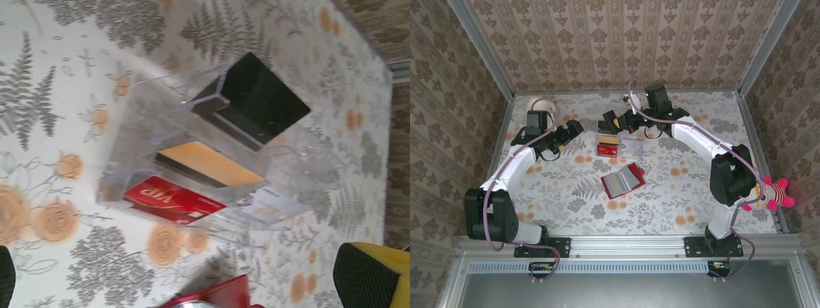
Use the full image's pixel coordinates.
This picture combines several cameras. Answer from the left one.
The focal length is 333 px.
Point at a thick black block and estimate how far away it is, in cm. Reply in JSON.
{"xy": [262, 99], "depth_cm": 22.4}
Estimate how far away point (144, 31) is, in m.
0.285
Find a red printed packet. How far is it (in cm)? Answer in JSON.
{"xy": [173, 200], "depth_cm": 26.0}
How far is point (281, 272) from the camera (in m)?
0.422
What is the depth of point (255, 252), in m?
0.387
